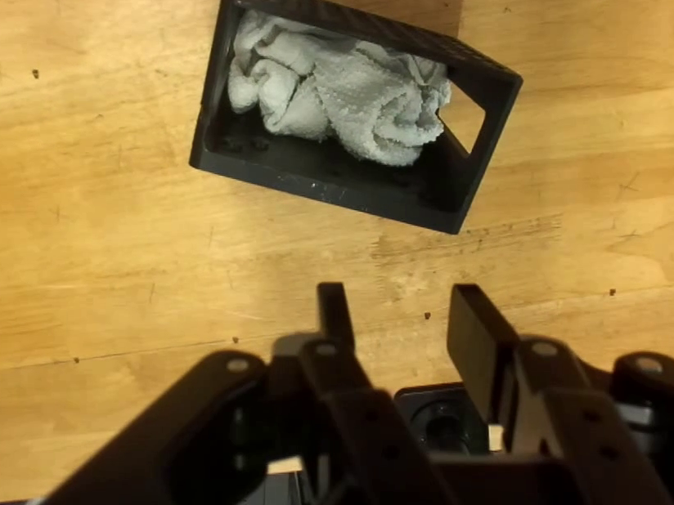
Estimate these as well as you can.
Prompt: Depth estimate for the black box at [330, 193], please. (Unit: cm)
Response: 27.9 cm

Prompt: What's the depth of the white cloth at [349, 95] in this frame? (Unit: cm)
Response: 31.1 cm

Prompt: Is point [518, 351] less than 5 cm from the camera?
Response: no

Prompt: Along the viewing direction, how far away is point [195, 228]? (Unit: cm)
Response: 43.6 cm

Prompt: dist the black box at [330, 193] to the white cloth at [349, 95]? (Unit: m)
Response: 0.064 m

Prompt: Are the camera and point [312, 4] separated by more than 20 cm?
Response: yes

